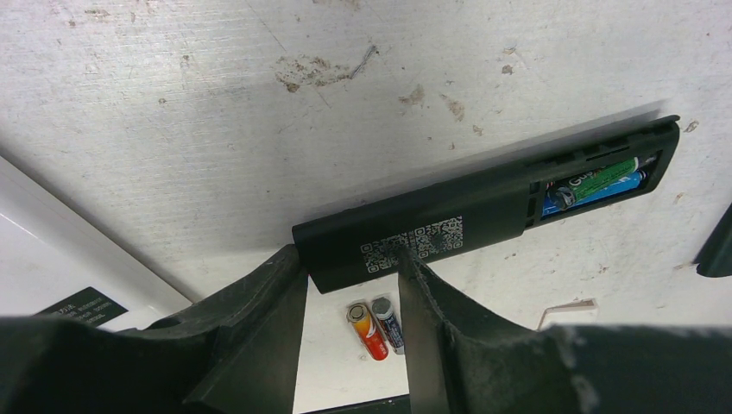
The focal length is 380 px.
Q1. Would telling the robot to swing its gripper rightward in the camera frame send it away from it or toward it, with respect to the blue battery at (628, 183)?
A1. toward it

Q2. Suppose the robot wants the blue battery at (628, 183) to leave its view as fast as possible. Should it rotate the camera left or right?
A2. left

